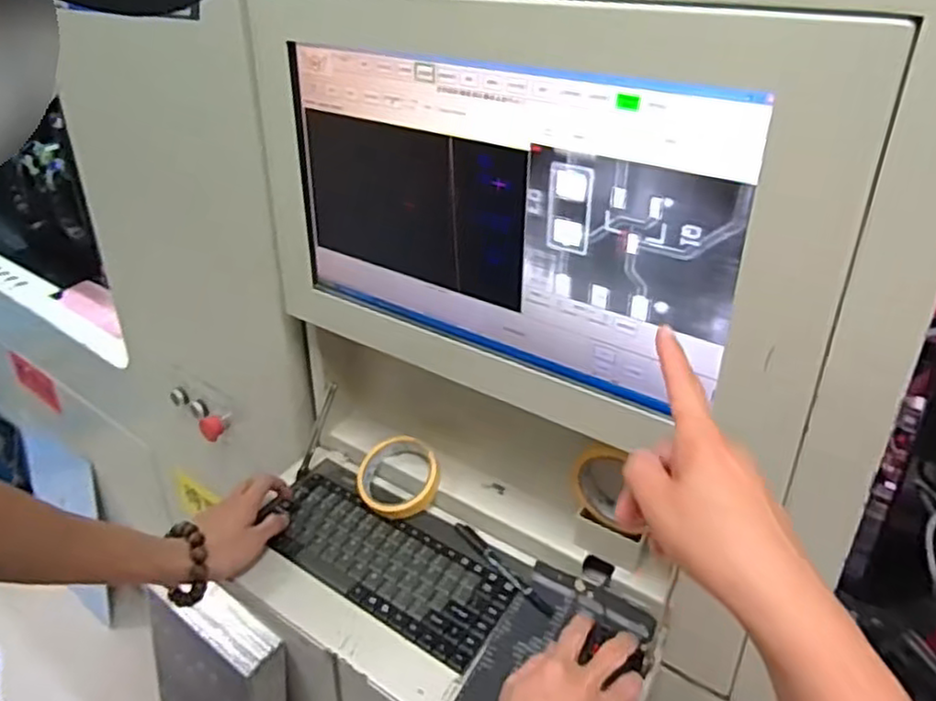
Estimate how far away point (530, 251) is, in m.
0.56
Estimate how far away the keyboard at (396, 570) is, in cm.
72.5
